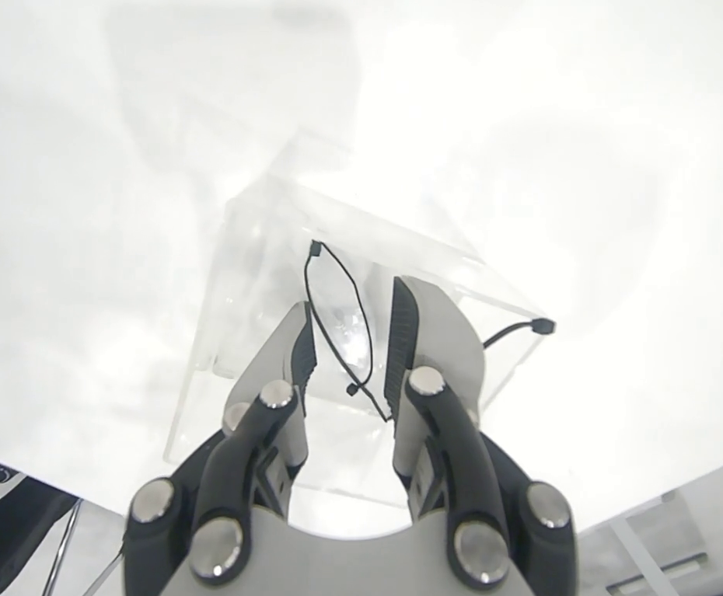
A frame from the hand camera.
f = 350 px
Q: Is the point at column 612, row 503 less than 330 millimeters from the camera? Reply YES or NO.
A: YES
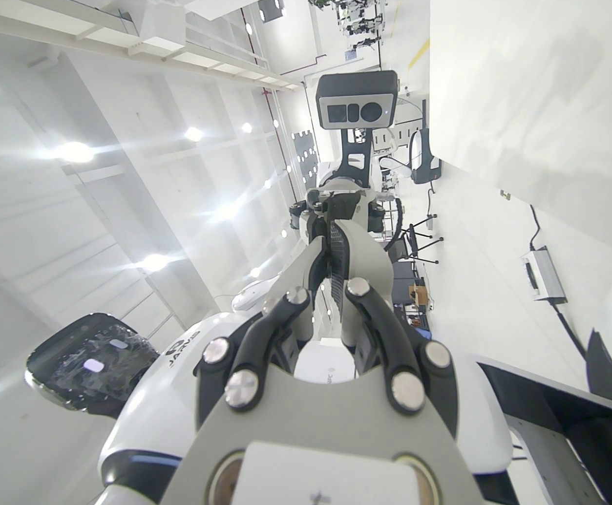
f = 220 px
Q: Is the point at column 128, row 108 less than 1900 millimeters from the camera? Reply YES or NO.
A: NO
